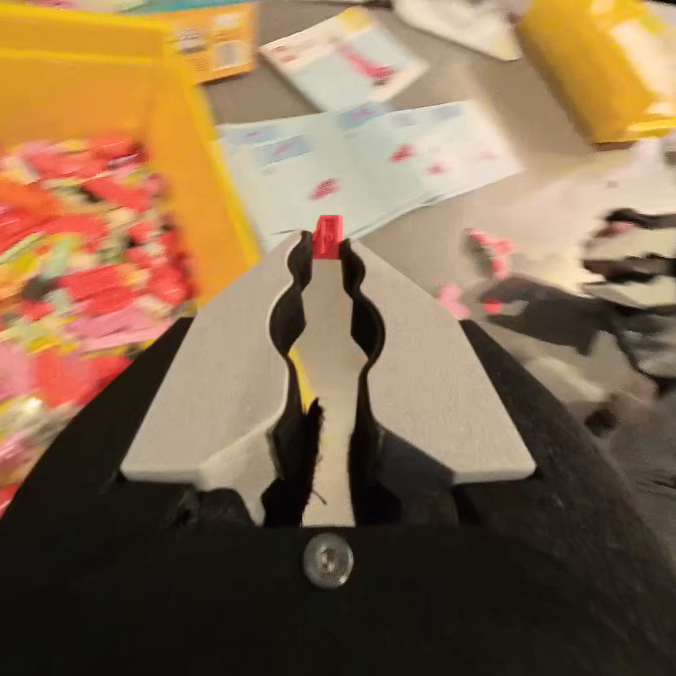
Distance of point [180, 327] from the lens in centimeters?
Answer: Approximately 9.4 centimetres
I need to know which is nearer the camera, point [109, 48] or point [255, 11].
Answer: Point [109, 48]
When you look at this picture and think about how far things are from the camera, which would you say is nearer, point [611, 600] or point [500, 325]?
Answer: Point [611, 600]
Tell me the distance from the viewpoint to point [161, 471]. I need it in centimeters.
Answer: Approximately 6.7 centimetres
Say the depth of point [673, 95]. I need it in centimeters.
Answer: Approximately 64.5 centimetres
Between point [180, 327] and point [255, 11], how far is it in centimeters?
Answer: Approximately 49.0 centimetres
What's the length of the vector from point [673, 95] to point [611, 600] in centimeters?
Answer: Approximately 91.0 centimetres
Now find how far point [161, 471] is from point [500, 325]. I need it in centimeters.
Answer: Approximately 40.7 centimetres
